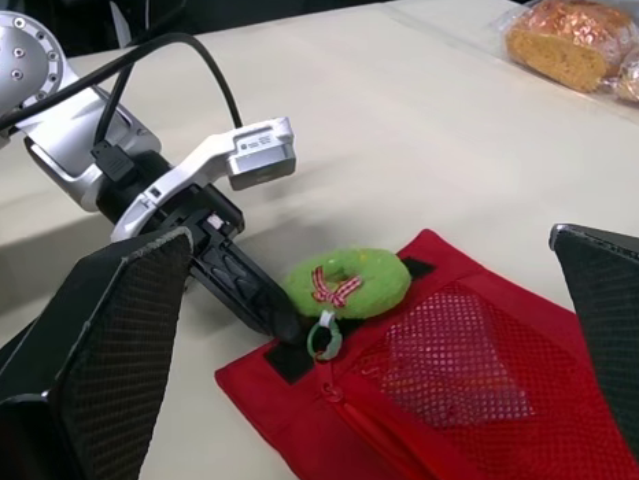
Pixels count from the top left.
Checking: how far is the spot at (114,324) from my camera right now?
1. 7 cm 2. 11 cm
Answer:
1
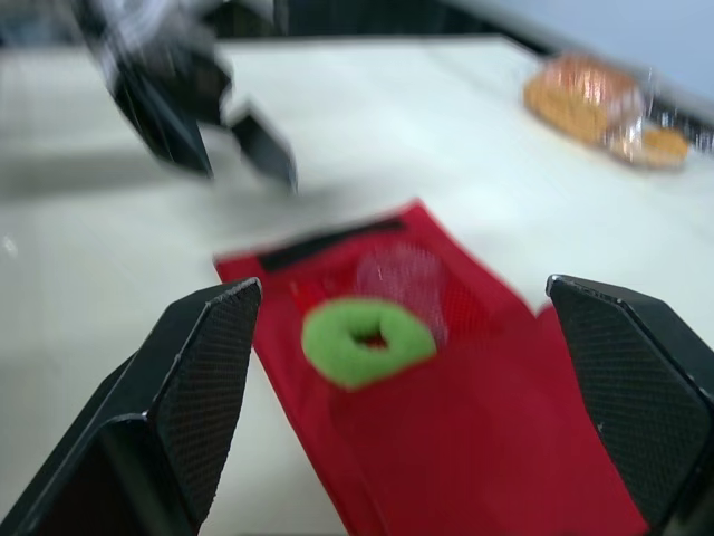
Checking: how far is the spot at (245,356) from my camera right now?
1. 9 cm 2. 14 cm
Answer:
1
